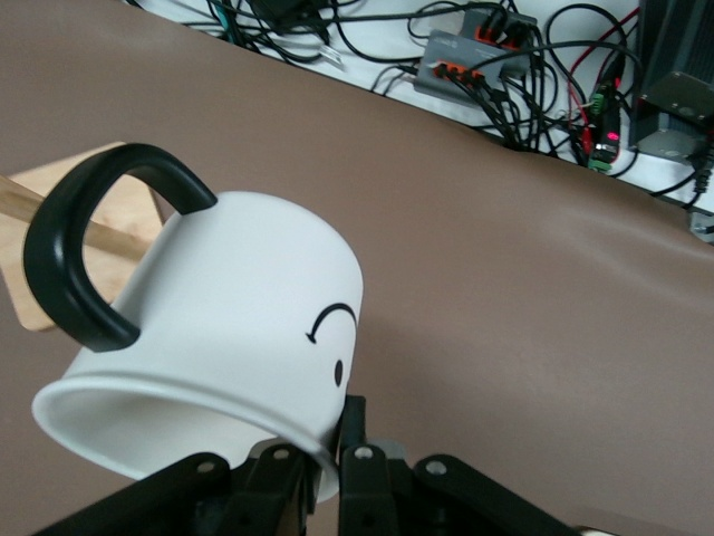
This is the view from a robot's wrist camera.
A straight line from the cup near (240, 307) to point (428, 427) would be 401 mm long.
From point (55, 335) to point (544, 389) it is 537 mm.
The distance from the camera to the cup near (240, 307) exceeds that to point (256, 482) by 25 mm.
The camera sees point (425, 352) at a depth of 488 mm.
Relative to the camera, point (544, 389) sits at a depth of 500 mm.
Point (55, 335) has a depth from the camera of 441 mm.
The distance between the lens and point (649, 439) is 508 mm.
